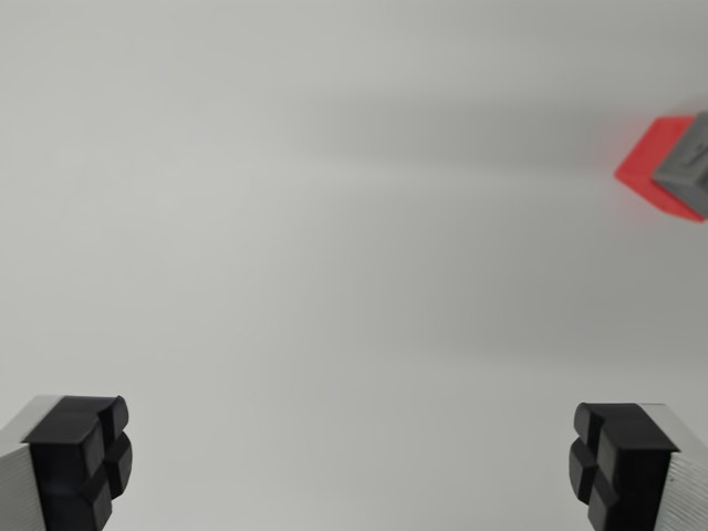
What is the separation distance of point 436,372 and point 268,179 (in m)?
0.219

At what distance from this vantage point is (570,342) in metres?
0.477

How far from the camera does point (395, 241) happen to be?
45.7 centimetres

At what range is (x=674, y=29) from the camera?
15.98 inches

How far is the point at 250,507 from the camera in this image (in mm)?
499

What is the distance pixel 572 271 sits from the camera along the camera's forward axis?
462 mm

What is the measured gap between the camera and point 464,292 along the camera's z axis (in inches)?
18.35

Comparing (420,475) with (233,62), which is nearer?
(233,62)

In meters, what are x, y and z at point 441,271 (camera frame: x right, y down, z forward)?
(0.069, -0.007, 0.462)

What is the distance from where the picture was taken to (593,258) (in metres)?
0.459

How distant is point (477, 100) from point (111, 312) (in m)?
0.344

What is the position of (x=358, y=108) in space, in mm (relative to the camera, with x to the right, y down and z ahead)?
(-1, -136, 432)

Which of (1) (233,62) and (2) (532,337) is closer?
(1) (233,62)

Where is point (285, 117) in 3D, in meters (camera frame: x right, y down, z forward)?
(-0.059, -0.129, 0.431)

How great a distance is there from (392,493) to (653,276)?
298 mm

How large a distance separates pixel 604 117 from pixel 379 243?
20.3 cm

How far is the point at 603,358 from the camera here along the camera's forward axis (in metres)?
0.480

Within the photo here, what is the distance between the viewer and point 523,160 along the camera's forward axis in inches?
17.33

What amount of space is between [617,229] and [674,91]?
11.4 cm

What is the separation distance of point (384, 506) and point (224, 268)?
0.852 feet
